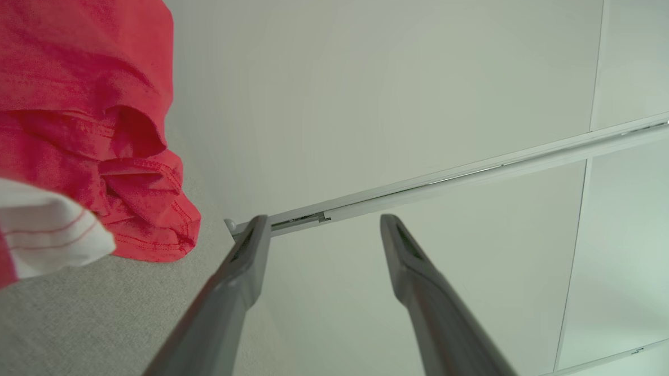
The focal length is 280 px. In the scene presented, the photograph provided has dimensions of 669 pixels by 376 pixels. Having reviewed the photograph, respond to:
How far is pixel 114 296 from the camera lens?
0.591 feet

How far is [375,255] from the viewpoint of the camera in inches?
32.69

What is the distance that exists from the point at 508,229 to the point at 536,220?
8.9 centimetres

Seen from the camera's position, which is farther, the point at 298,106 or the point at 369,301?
the point at 369,301

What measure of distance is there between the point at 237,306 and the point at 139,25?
178 millimetres

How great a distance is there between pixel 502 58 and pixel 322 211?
573 millimetres

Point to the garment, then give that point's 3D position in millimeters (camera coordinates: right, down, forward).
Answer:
(72,117), at (-126, -34, 131)

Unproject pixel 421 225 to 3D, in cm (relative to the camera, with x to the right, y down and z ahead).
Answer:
(25.3, 10.7, 80.3)

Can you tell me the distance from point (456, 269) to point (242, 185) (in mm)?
696

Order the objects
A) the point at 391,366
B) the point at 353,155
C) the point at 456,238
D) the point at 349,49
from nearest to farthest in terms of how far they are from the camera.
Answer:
the point at 349,49
the point at 353,155
the point at 456,238
the point at 391,366

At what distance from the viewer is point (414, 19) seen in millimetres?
612

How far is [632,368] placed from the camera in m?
1.169

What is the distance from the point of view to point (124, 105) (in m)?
0.136

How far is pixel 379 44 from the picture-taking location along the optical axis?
0.625 metres

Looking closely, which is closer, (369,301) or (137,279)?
(137,279)

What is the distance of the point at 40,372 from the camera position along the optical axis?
12.5cm

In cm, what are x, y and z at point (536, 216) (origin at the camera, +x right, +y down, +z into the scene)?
(60.5, 8.4, 82.4)

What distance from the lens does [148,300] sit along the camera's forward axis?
207 millimetres
